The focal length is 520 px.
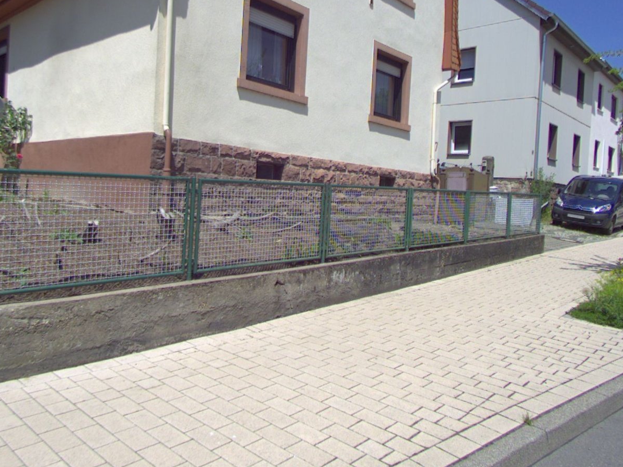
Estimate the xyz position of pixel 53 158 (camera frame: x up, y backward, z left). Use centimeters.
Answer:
(132, -899, 473)

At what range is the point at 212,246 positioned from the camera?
5519 mm

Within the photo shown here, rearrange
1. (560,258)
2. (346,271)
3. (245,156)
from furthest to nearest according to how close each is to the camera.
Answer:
(560,258) > (245,156) > (346,271)

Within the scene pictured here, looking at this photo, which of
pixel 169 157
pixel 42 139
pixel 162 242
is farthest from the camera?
pixel 42 139

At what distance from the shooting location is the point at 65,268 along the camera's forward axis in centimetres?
413

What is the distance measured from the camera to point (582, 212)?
748 inches

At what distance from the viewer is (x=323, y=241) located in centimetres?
613

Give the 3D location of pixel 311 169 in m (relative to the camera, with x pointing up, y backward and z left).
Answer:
(1.17, -9.87, 0.02)

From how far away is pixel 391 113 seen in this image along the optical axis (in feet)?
42.3

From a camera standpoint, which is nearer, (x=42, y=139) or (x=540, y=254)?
(x=42, y=139)

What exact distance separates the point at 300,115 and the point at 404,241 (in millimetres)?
3251

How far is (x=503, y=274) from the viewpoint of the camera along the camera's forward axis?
9.04 meters

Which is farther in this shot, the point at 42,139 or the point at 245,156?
the point at 42,139

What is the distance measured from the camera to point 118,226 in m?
5.15

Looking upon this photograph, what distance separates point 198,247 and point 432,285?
3.80 metres

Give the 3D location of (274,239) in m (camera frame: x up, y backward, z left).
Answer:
(-0.07, -6.49, 0.47)

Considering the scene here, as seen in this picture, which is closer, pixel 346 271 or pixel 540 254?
pixel 346 271

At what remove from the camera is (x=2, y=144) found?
947 cm

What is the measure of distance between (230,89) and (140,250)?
4.35m

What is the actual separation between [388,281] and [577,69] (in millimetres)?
20692

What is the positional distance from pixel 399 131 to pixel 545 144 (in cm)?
1076

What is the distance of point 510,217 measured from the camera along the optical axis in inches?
509

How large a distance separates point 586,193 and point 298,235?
16.1 m
